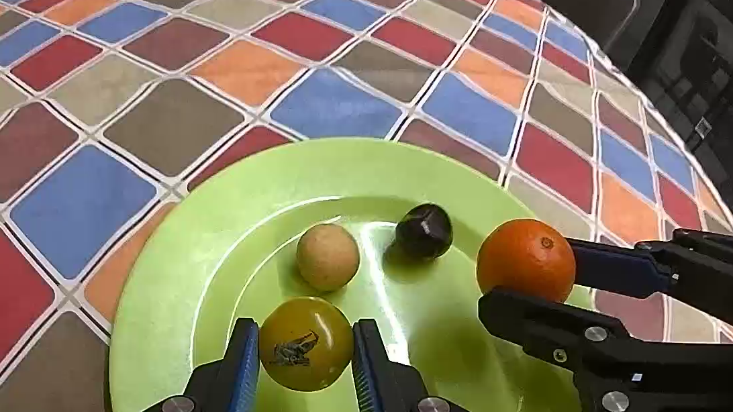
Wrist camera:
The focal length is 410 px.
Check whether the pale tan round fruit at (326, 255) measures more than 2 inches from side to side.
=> Nope.
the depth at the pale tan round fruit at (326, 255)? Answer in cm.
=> Approximately 16.7 centimetres.
